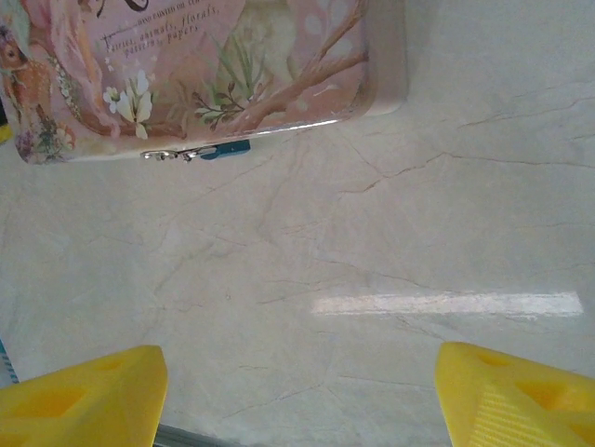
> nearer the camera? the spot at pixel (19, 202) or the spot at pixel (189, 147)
The spot at pixel (189, 147)
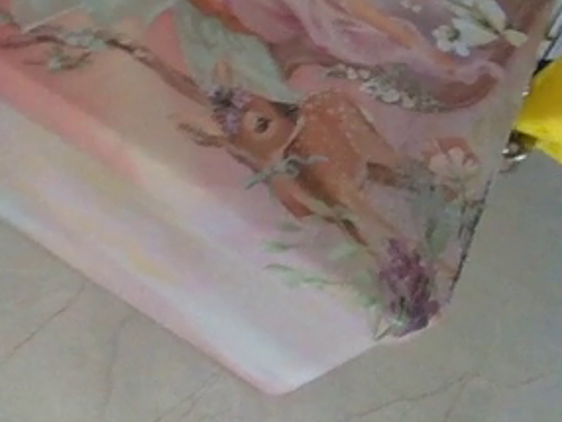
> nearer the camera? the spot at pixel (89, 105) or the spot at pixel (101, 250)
The spot at pixel (89, 105)
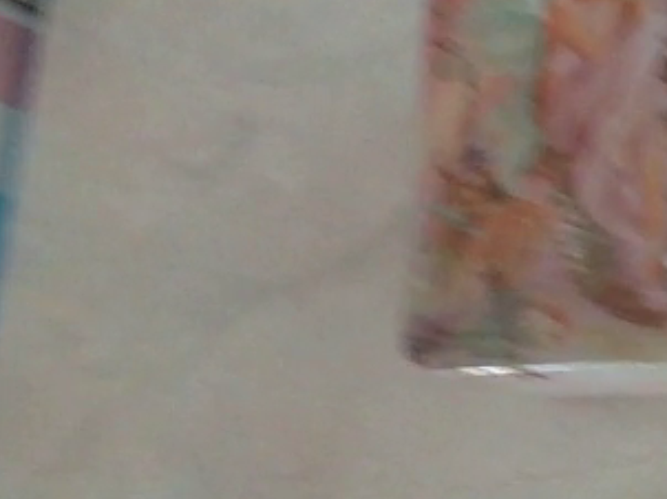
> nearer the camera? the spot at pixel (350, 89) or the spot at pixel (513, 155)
The spot at pixel (513, 155)
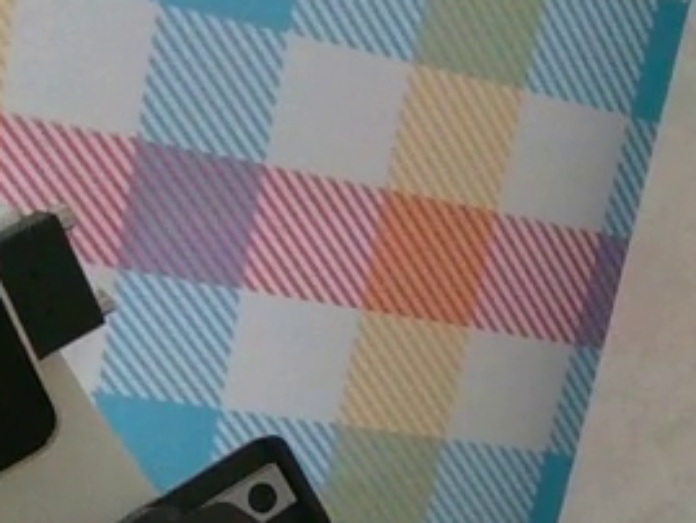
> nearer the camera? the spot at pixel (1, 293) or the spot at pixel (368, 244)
The spot at pixel (1, 293)
